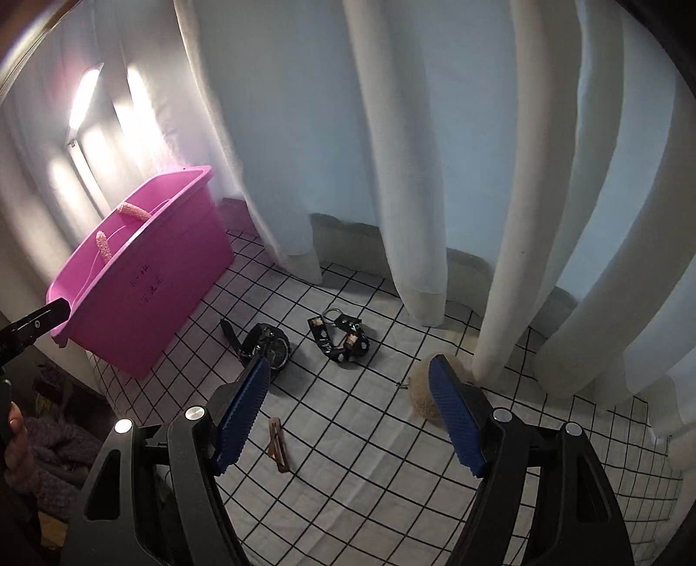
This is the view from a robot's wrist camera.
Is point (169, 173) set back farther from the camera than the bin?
yes
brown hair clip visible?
yes
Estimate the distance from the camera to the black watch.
29.7 cm
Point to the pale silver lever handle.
The camera can't see the pale silver lever handle from here.
